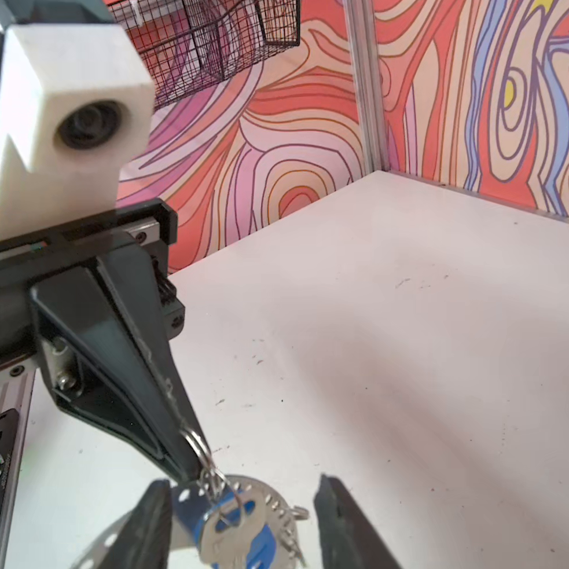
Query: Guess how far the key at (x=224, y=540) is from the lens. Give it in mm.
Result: approx. 123 millimetres
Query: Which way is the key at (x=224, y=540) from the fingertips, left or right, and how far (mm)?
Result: left: 3 millimetres
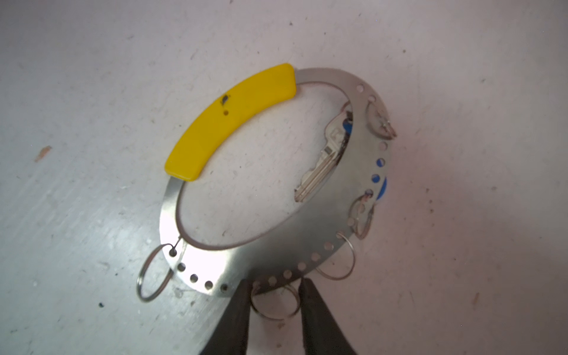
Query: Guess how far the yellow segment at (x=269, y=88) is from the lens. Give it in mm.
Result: approx. 105 millimetres
